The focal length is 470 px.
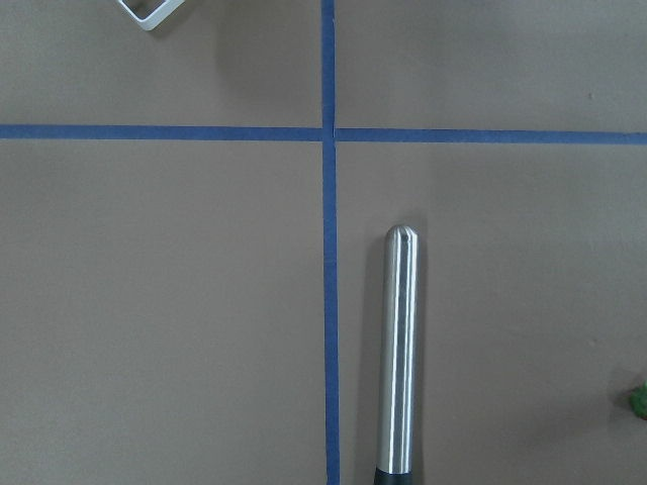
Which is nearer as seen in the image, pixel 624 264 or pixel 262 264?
pixel 262 264

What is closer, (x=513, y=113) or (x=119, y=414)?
(x=119, y=414)

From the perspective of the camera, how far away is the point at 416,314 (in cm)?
34.5

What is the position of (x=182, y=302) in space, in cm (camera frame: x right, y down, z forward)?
(-10.0, 4.1, 33.3)

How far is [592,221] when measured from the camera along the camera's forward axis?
0.363m

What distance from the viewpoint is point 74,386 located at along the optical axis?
0.326 metres

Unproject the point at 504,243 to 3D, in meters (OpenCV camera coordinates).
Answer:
(0.137, -0.002, 0.356)

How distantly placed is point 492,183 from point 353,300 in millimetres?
138

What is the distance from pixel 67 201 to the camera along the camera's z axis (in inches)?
12.80

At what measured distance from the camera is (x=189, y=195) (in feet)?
1.094

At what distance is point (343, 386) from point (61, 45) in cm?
31.2

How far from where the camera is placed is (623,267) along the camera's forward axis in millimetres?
366

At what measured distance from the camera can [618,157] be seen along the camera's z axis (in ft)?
1.198

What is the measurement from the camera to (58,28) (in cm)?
32.4

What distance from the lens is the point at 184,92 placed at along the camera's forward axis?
33.3 cm

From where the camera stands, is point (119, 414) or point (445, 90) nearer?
point (119, 414)

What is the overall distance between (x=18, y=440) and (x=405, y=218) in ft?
1.029

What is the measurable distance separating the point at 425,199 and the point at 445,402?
6.02 inches

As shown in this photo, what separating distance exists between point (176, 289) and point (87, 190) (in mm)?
92

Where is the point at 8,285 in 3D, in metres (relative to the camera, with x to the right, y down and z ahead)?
(-0.217, 0.028, 0.322)

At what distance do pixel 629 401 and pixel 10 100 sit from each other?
50.8 centimetres
